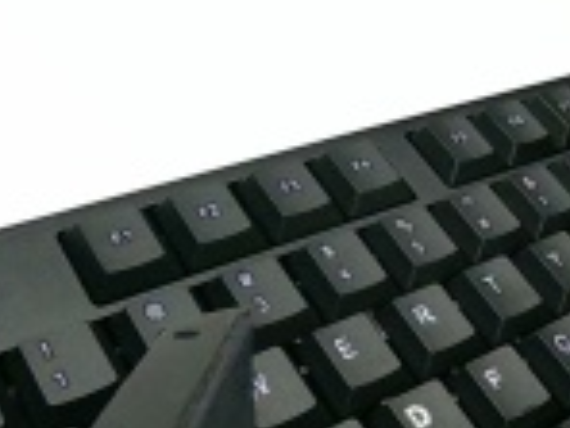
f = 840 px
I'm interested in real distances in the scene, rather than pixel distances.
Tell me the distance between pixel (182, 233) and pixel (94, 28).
9.7 cm

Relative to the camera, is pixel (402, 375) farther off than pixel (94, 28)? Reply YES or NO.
NO

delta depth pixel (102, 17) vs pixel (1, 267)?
8.7 cm

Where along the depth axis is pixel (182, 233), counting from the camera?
16.7 cm

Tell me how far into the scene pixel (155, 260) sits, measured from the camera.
16.0 cm

